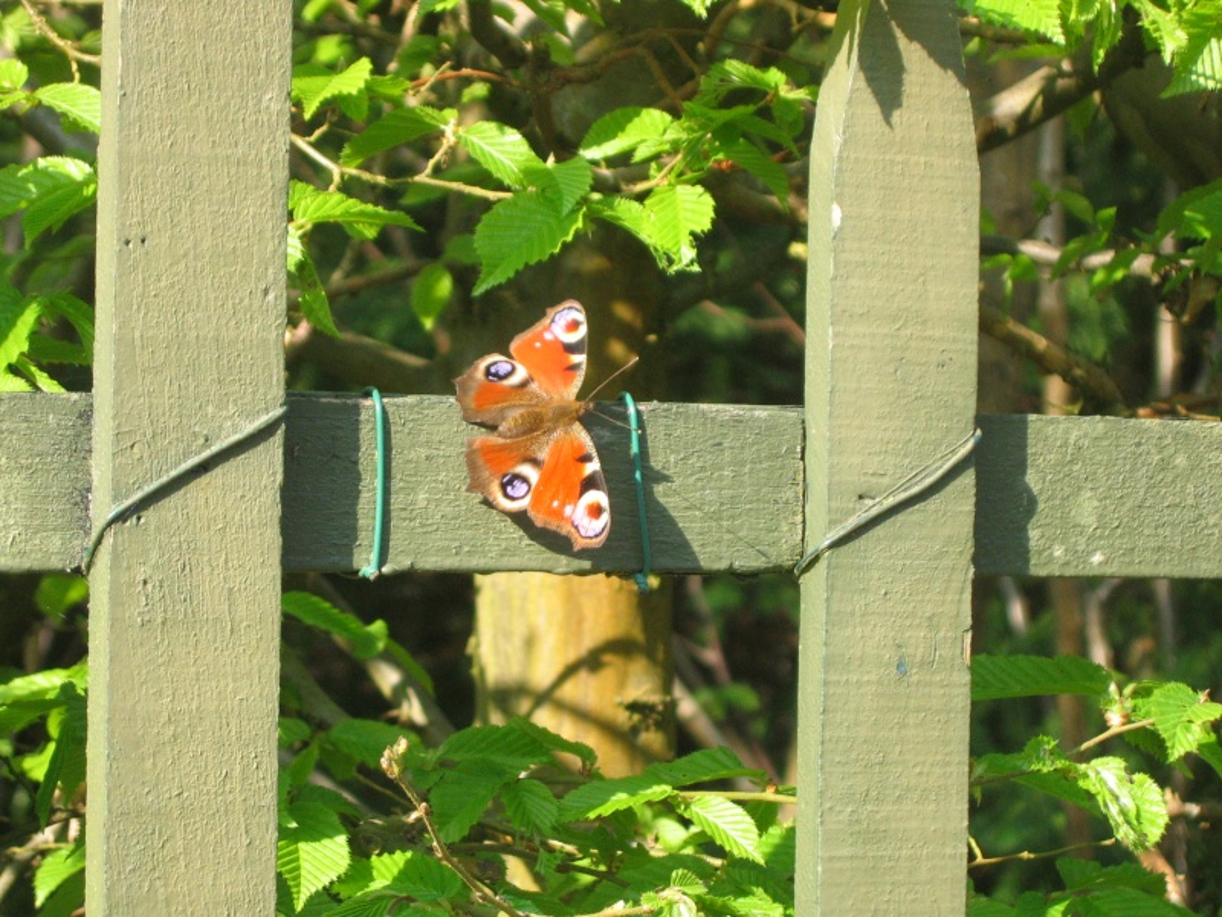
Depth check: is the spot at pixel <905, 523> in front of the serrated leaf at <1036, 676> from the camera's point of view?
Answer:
Yep
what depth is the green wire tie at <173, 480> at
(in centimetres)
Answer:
50.7 centimetres
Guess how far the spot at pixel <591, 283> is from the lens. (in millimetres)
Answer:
878 millimetres
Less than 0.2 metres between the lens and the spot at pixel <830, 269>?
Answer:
Nope
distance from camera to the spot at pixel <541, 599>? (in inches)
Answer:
35.2 inches
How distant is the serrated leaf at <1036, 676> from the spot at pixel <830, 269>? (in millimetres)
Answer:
158 millimetres
